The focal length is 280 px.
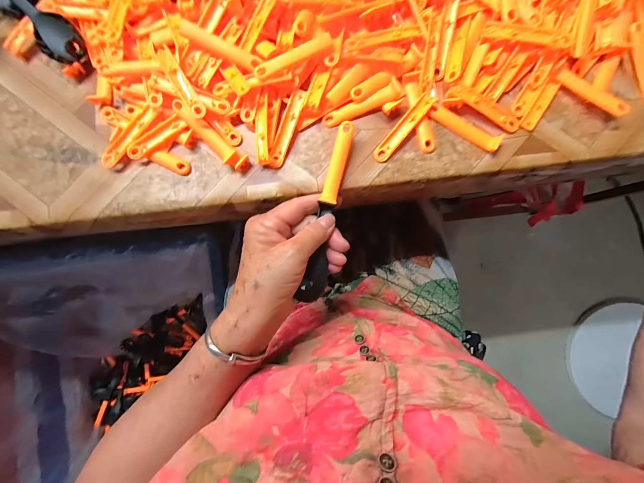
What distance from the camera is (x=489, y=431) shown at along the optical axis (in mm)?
203

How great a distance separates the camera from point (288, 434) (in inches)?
7.72

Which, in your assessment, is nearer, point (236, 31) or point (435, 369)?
point (435, 369)

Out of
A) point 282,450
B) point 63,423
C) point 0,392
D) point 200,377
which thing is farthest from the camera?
point 63,423

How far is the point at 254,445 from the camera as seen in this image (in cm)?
19.1

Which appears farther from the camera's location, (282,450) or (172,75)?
(172,75)

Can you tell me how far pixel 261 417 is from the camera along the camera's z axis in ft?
0.65

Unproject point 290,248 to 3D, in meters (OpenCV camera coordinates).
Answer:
(-0.026, 0.006, 0.226)

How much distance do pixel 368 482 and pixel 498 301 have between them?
1.04m

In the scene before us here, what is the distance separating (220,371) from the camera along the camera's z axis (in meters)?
0.23

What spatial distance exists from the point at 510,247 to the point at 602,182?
50.0 centimetres

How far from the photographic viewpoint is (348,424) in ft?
0.65

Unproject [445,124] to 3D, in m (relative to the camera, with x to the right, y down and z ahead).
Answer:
(0.121, -0.116, 0.276)

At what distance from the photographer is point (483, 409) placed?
0.20m

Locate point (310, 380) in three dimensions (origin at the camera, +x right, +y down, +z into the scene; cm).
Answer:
(-0.9, 10.5, 21.1)

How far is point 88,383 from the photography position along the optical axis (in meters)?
0.85

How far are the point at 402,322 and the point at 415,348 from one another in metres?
0.06

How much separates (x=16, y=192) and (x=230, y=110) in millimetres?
221

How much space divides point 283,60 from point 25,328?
844mm

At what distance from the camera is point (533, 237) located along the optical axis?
41.03 inches

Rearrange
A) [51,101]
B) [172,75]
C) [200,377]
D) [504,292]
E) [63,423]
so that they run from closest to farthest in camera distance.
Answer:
[200,377] → [172,75] → [51,101] → [63,423] → [504,292]

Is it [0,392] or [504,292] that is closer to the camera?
[0,392]

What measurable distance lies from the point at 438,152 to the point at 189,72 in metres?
0.25
